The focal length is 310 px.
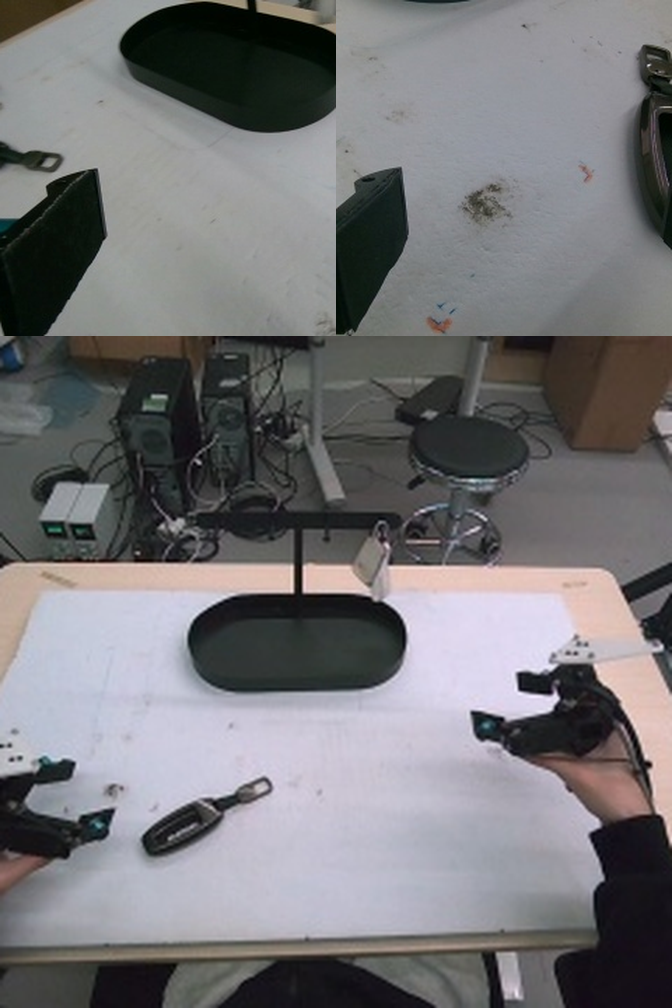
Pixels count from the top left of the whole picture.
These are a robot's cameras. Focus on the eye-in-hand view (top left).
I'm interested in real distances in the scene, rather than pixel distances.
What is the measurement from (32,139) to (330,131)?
316 mm

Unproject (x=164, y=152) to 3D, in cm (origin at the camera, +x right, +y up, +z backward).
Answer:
(-0.2, 1.5, -29.6)

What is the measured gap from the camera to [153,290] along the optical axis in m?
0.214

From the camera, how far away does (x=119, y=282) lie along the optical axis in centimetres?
22.5

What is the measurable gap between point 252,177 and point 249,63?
16.5 cm

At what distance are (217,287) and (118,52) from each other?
0.367 meters

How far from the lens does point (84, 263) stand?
0.284 ft

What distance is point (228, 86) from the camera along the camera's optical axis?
33.1 centimetres

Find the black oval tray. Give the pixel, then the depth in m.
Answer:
[330,95], 0.253 m

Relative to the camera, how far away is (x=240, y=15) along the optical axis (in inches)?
15.21

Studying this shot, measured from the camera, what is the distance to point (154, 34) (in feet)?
1.473

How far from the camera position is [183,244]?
229 mm

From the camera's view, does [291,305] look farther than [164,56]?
No

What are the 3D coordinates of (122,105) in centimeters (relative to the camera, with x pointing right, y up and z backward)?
(-5.0, 7.2, -36.3)

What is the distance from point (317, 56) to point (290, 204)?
197 millimetres

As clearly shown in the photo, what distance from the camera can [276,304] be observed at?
183 mm

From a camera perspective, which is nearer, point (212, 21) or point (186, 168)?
point (186, 168)

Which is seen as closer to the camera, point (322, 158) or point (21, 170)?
point (322, 158)
